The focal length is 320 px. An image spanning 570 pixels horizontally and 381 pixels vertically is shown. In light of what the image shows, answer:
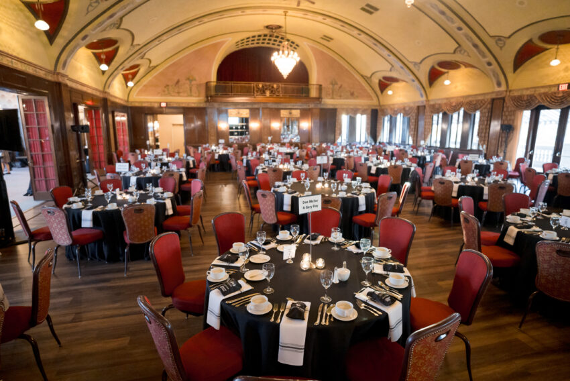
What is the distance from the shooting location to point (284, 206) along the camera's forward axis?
584 cm

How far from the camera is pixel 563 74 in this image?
10055mm

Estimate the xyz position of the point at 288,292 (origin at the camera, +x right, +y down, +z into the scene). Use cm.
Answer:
(2, 80, 247)

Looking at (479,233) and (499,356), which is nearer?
(499,356)

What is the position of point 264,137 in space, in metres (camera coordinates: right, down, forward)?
(-1.28, -3.32, 19.77)

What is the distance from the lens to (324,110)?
20016 millimetres

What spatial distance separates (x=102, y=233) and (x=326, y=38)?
1612 centimetres

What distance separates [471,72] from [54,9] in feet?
48.1

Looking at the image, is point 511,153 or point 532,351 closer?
point 532,351

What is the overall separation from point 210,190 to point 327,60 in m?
12.9

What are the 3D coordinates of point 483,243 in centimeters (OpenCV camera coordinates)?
(290, 78, 462)

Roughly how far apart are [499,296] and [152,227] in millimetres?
4789

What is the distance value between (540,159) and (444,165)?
134 inches

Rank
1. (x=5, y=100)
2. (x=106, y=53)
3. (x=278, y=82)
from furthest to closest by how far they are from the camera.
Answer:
(x=278, y=82), (x=5, y=100), (x=106, y=53)

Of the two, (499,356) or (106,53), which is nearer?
(499,356)

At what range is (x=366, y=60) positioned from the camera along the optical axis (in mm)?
17281

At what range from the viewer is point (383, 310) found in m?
2.21

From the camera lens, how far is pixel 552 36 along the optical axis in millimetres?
9305

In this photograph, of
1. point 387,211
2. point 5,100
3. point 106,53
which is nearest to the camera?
point 387,211

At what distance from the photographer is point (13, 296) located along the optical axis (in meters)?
4.01

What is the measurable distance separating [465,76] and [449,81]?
2.25 ft

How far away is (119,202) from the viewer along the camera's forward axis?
5.27 metres

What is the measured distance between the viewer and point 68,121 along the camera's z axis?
9305 millimetres
